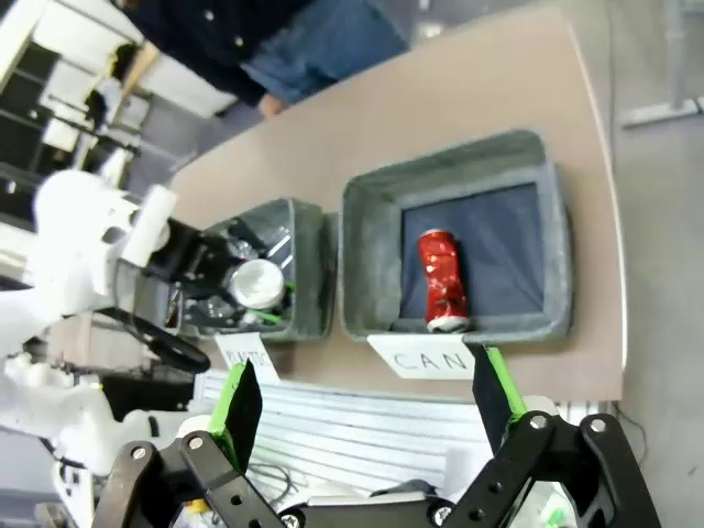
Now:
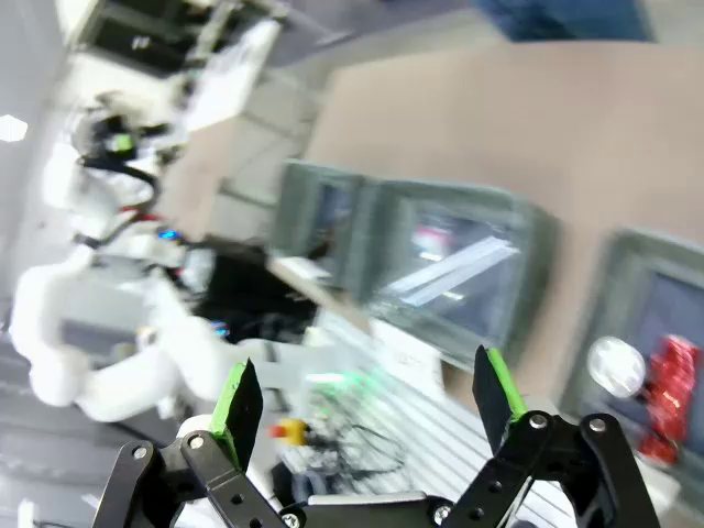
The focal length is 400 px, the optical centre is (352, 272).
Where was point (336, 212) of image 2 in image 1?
hidden
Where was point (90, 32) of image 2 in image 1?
out of view
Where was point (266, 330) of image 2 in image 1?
hidden
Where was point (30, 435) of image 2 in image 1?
out of view
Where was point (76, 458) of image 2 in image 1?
out of view
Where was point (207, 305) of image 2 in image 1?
hidden
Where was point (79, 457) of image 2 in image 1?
out of view
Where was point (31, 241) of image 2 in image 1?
out of view
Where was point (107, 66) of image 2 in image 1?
out of view
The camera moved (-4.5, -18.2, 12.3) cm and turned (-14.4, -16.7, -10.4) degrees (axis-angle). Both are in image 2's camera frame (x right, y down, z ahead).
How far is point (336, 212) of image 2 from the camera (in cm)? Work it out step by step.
Match in image 1: hidden, so can't triangulate
Depth by eye ~ 88.3 cm
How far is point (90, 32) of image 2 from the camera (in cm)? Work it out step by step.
Match in image 1: out of view, so can't triangulate
Depth by eye ~ 362.8 cm
